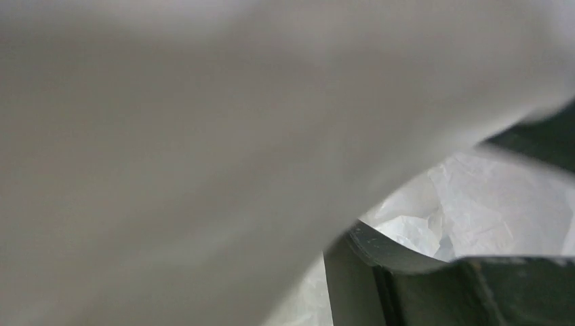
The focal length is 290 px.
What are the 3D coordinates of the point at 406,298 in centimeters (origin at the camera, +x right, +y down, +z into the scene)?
(2.1, 2.3, 5.1)

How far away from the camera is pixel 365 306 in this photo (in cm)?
6.9

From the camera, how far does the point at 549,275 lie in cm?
3.2

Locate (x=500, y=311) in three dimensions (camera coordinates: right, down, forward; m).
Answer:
(0.023, 0.016, 0.031)

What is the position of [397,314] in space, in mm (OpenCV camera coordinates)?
(22, 29, 57)

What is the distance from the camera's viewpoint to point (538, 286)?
3.2 cm

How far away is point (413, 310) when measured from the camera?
51 millimetres

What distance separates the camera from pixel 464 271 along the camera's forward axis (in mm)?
36

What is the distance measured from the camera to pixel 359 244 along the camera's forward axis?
84mm

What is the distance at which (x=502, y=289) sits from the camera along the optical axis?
32 millimetres

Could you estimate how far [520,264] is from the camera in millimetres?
33

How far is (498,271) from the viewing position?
3.3cm
